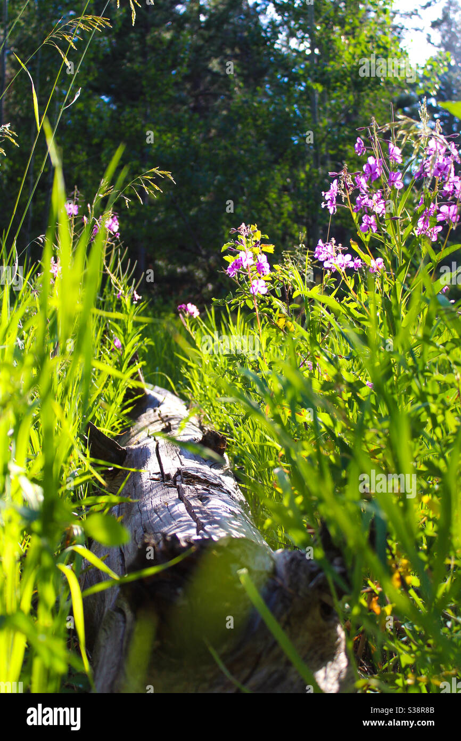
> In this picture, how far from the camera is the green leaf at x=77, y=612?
The camera is 61.2 cm from the green leaf at x=77, y=612.
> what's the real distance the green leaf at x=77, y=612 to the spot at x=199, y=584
12.7 cm or so.
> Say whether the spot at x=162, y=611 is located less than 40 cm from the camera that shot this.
no
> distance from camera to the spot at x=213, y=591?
Close to 67.0 cm.
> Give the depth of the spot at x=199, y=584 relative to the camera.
Roughly 66.9 cm from the viewpoint.
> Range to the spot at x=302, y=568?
Somewhere near 65.2 cm.
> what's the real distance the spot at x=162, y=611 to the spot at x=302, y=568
That's roughly 14.9 cm.
